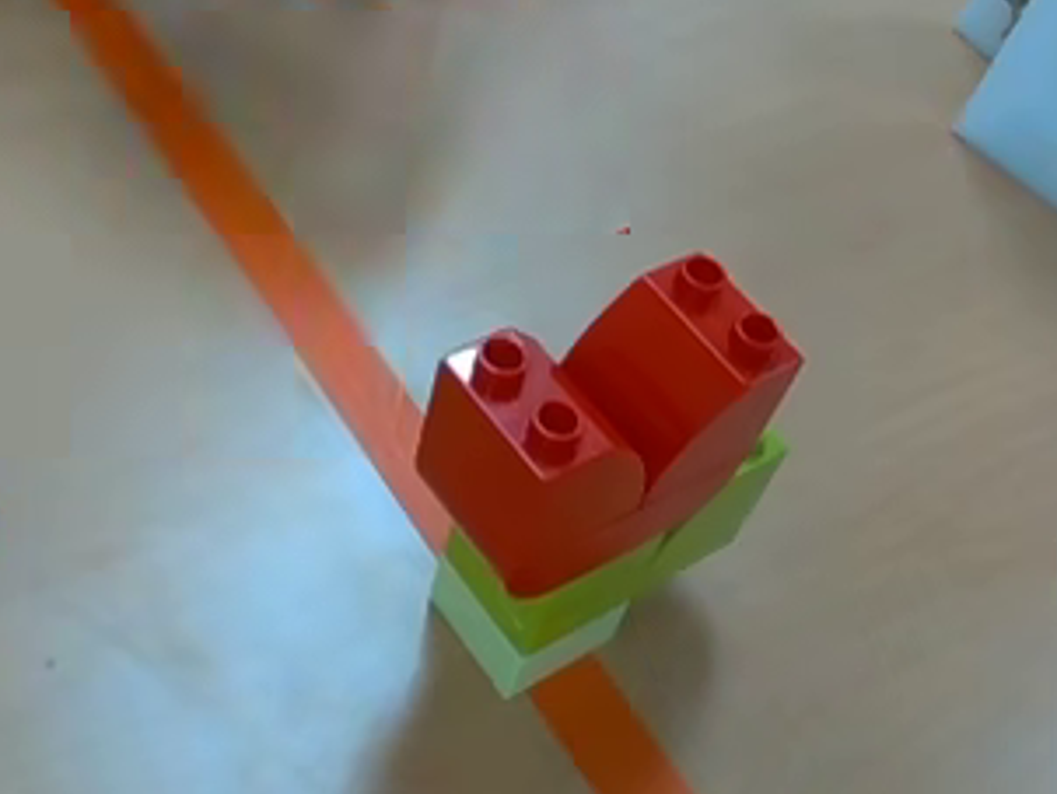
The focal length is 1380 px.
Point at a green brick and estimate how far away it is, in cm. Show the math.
Position in the image: (712, 526)
Endpoints: (656, 583), (785, 450)
Size in the image = √((785 - 656)² + (583 - 450)²) = 185 px
Actual size ≈ 4.2 cm
Distance from the camera = focal length × actual size / size in the image = 1380 × 4.2 / 185 = 31.3 cm
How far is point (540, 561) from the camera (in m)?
0.255
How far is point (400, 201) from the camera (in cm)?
40.1
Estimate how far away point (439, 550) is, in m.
0.332
